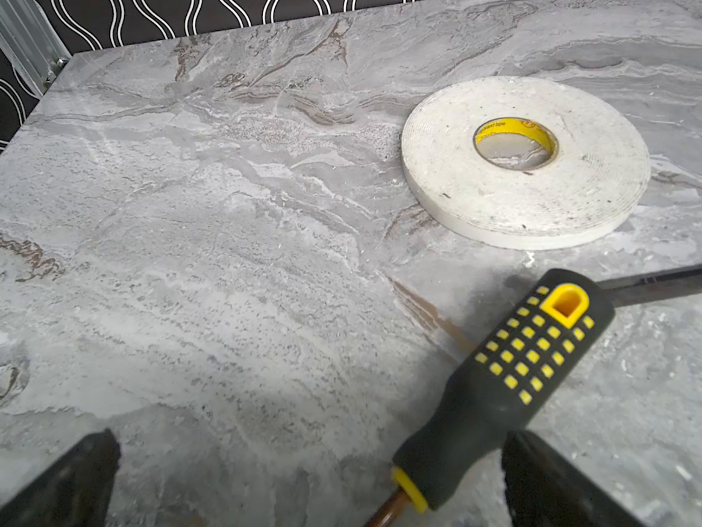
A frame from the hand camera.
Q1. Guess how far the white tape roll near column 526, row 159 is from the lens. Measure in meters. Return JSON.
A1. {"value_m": 0.221}

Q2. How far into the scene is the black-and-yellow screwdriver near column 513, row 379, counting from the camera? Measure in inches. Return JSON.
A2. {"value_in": 5.4}

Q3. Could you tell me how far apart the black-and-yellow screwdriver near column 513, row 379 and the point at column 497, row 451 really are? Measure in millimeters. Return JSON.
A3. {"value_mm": 28}

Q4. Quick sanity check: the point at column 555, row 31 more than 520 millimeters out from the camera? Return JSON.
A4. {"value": false}

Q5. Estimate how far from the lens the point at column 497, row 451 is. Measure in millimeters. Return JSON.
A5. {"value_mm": 148}

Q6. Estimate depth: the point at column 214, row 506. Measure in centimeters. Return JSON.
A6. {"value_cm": 14.3}

